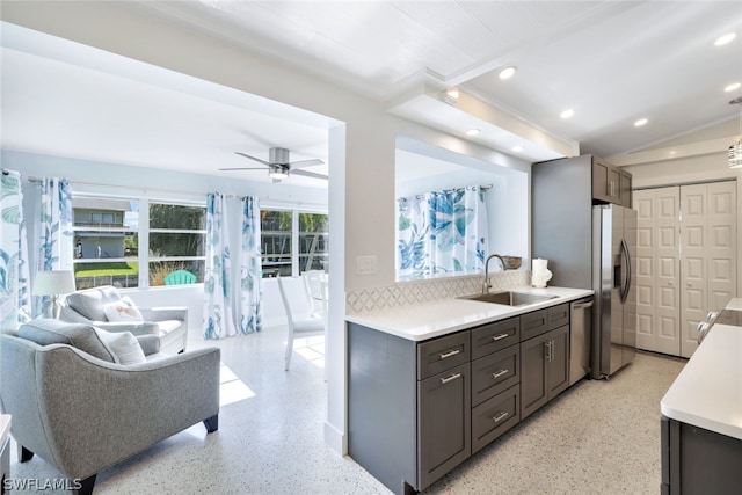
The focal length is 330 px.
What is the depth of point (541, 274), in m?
3.484
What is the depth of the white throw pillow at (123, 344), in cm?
215.8
